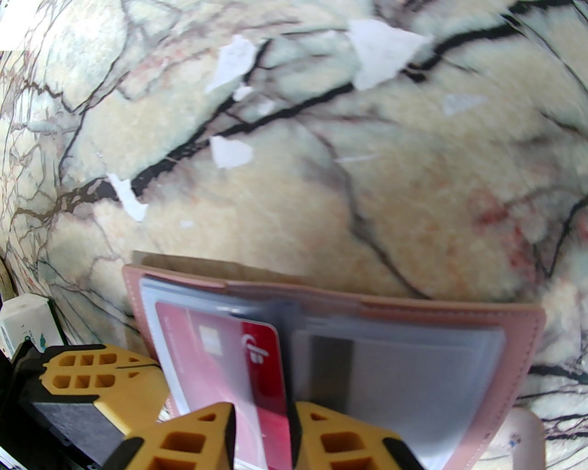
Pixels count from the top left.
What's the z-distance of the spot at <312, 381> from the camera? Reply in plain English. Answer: In this image, the depth of the spot at <312, 381> is roughly 8.9 cm.
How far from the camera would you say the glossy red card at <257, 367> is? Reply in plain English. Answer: The camera is separated from the glossy red card at <257, 367> by 9.4 cm.
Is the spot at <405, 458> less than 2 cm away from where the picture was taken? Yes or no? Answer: no
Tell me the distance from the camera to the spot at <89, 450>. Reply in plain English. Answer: The distance from the camera to the spot at <89, 450> is 10.0 cm.
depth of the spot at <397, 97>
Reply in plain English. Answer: Looking through the camera, the spot at <397, 97> is about 6.7 cm away.
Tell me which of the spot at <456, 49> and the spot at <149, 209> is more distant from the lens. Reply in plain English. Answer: Between the spot at <456, 49> and the spot at <149, 209>, the more distant from the lens is the spot at <149, 209>.
